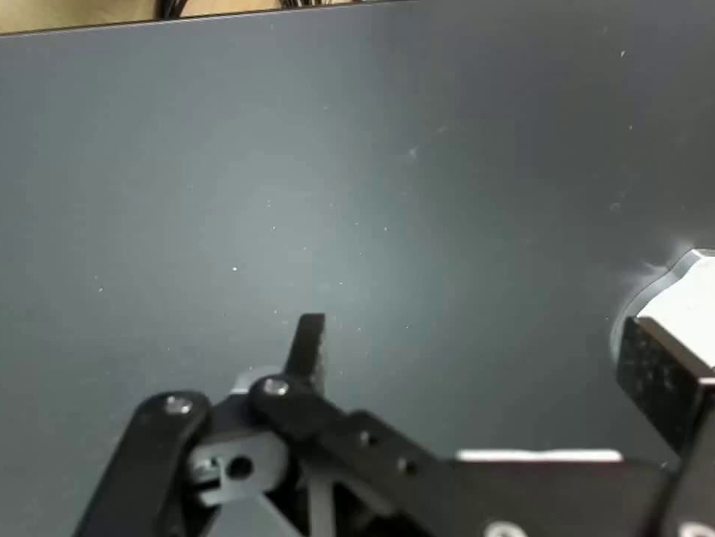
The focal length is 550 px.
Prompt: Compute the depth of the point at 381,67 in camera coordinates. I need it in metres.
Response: Its depth is about 0.441 m.

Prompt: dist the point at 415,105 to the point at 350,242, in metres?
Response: Best guess: 0.136 m.

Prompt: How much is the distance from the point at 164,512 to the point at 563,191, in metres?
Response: They're about 0.499 m apart.

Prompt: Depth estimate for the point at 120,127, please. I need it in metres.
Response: Its depth is about 0.439 m.

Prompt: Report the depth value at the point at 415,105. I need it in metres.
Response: It's about 0.458 m away.

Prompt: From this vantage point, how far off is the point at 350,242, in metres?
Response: I'd estimate 0.512 m.

